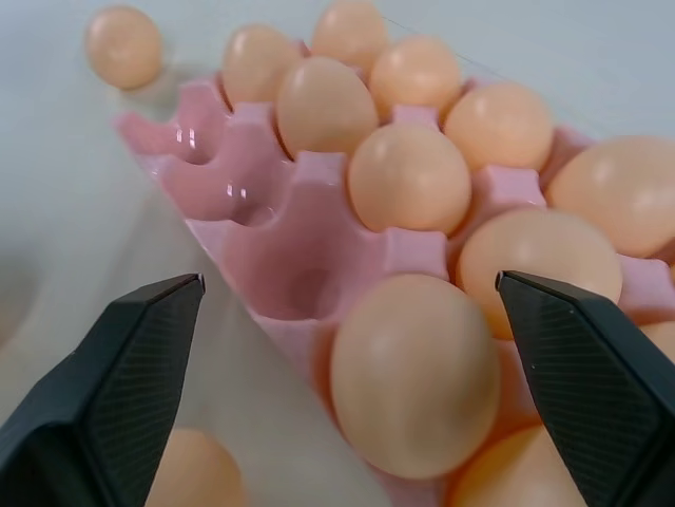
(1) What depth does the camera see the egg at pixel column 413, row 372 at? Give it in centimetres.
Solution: 8.9
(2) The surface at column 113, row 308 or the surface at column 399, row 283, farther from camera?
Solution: surface at column 399, row 283
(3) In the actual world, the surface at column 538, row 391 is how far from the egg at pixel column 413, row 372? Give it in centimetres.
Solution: 2.4
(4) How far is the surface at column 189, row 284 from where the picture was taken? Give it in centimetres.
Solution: 9.2
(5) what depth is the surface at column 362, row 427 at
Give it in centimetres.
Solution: 9.2
